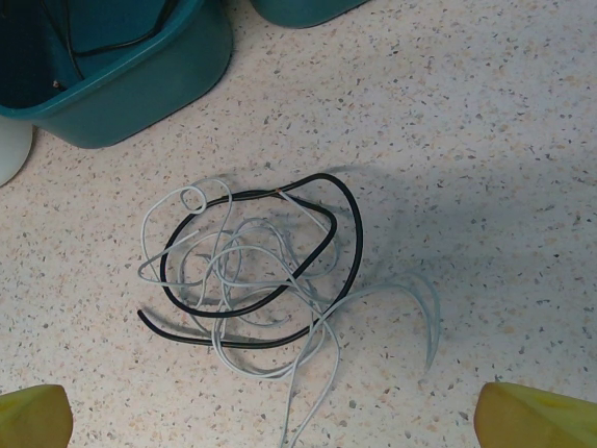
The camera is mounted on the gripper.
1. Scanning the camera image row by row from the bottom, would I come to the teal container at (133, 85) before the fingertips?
no
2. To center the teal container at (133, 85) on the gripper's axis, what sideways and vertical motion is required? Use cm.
8.0 left, then 5.6 up
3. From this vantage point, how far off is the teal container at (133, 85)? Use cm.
23.8
